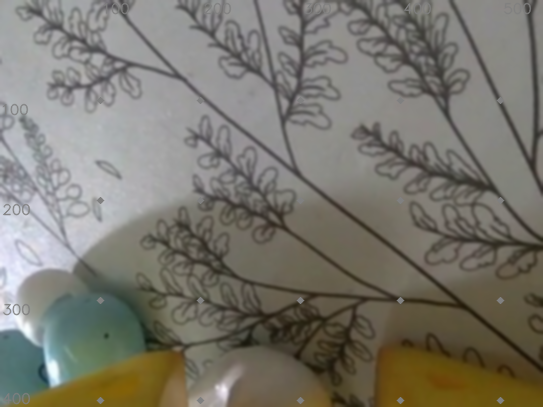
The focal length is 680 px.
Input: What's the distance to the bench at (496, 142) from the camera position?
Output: Somewhere near 0.079 m.
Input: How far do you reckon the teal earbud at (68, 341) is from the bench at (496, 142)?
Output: ~0.069 m
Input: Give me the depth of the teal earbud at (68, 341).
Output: It's about 0.106 m away.
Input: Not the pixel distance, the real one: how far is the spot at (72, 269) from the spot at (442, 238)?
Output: Roughly 0.064 m in a straight line.
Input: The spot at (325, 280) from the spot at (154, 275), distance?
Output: 0.030 m or so.
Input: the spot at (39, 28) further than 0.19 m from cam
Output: No.
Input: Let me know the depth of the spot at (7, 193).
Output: About 0.119 m from the camera.
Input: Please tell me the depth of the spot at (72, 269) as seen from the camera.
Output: That's 0.119 m.
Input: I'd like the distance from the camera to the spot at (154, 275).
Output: 0.110 m.
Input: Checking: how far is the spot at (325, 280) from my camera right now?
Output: 0.096 m, roughly.
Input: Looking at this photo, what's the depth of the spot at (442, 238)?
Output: It's about 0.086 m away.
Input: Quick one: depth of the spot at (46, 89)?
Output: 0.107 m, roughly.
